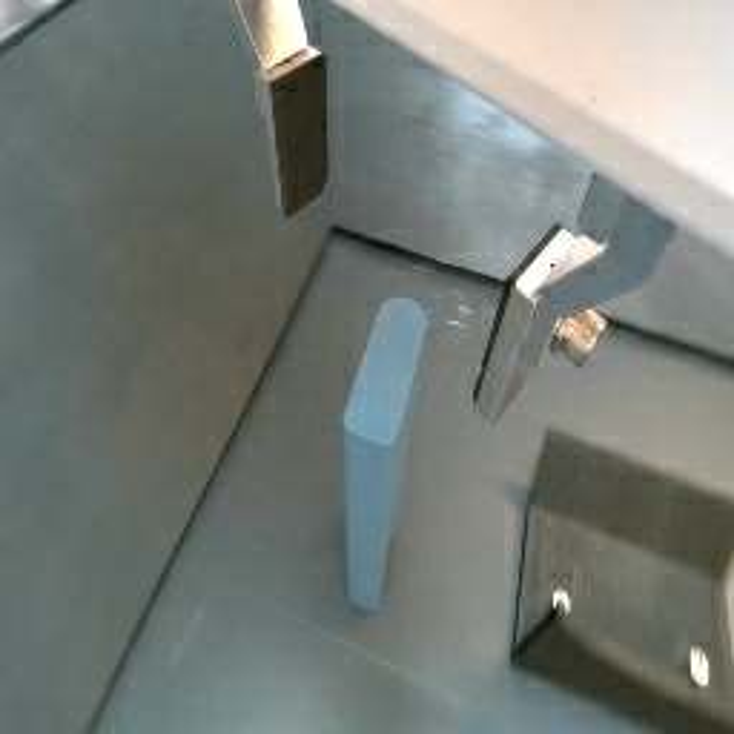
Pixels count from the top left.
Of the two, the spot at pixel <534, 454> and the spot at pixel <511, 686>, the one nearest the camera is the spot at pixel <511, 686>.
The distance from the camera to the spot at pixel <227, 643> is 10.3 in.
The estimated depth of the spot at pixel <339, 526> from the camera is 11.7 in.
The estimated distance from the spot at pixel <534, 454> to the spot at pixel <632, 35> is 11.2 in.
